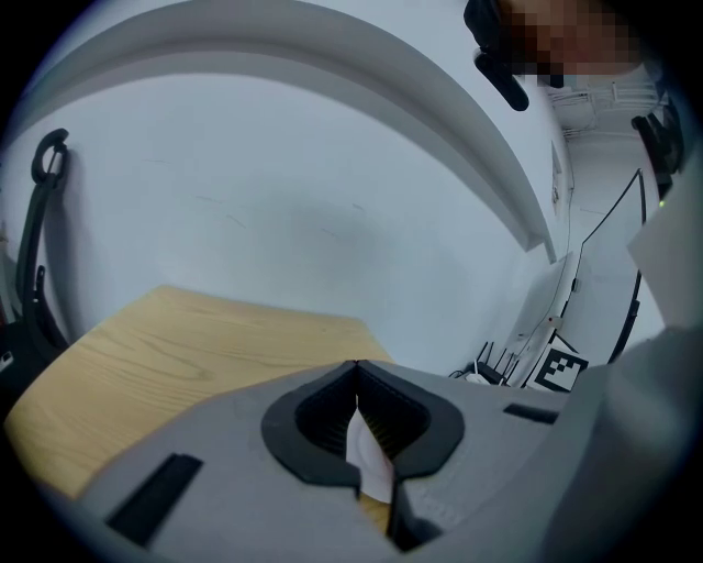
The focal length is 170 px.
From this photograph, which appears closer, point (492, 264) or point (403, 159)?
point (403, 159)

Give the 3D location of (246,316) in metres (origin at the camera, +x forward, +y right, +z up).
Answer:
(0.361, -0.257, -0.086)

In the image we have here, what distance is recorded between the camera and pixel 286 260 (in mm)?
429

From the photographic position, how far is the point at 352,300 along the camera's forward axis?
1.730 ft

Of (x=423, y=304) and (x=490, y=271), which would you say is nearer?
(x=423, y=304)

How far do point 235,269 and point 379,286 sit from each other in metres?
0.434

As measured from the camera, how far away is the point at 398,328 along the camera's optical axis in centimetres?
63.0

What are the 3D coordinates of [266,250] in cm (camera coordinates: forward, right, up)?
(40.4, -22.5, 8.1)

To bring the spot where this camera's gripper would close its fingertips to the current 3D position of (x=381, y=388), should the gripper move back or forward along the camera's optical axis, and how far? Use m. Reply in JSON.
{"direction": "back", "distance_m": 0.030}

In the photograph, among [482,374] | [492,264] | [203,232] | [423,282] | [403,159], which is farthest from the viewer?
[482,374]

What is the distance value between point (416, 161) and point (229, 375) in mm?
724

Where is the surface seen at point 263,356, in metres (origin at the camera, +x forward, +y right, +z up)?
(0.264, -0.161, -0.137)

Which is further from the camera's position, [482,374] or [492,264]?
[482,374]

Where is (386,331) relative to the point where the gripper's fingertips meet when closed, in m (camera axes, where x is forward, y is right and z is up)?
(0.503, 0.122, -0.141)

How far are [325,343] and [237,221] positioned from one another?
1.227ft

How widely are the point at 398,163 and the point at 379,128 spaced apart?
12.4 centimetres

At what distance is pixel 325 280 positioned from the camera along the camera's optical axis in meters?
0.482

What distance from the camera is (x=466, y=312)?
0.791 m

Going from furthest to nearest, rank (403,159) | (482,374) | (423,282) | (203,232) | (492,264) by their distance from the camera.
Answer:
(482,374), (492,264), (423,282), (403,159), (203,232)

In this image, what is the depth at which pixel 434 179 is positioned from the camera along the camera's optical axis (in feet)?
1.644

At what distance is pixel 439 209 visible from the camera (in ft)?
1.779

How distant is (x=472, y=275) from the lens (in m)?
0.718

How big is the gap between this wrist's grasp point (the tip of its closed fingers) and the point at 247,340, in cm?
28.7

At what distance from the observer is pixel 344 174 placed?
0.410m

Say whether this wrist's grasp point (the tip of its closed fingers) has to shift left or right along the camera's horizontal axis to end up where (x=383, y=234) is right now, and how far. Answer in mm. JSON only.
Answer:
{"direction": "right", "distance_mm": 90}

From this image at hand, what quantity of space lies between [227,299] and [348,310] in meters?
0.363

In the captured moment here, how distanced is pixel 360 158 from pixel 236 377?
57.2 centimetres
